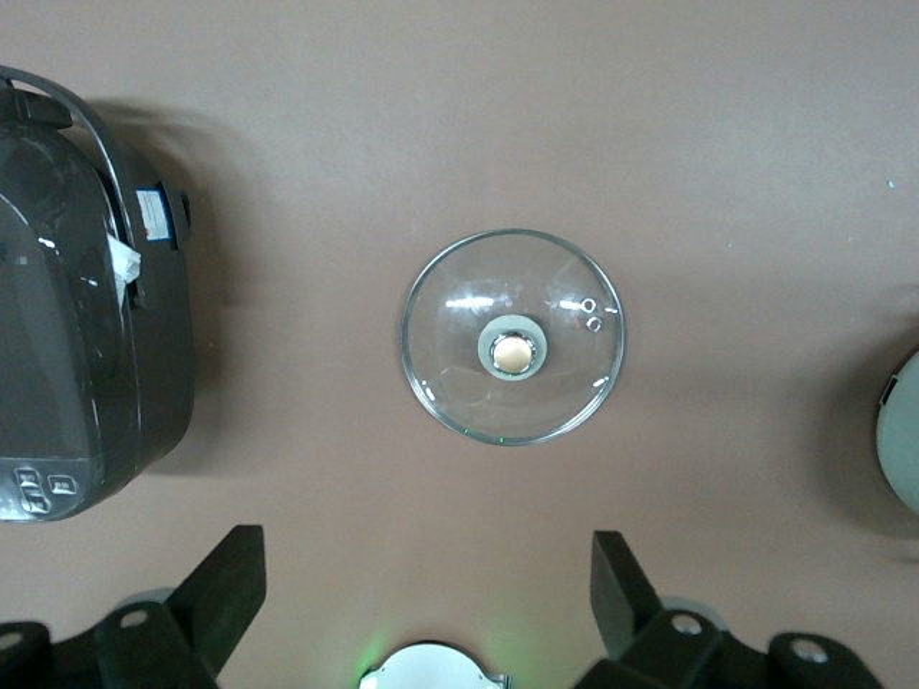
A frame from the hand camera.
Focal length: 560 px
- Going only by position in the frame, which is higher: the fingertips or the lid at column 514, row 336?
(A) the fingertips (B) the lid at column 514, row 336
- B
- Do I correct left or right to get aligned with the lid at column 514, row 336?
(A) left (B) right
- B
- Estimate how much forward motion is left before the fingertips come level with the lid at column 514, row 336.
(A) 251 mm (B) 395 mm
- B
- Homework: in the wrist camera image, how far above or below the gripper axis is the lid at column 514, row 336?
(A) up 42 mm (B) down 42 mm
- A
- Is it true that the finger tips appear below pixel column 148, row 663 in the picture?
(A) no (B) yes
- A
